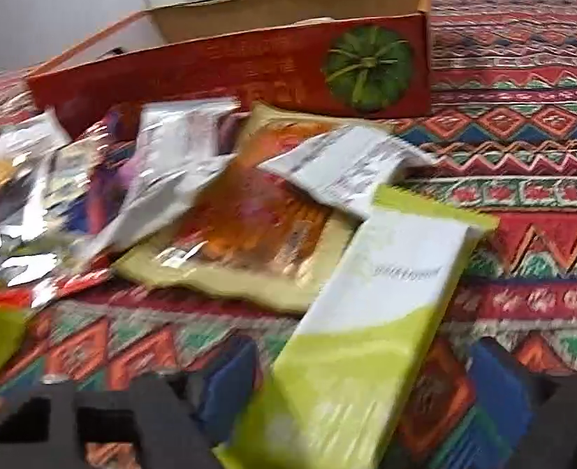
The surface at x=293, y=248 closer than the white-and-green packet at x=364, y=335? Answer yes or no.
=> no
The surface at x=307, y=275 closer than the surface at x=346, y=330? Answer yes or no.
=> no
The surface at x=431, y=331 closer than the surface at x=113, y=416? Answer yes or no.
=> no
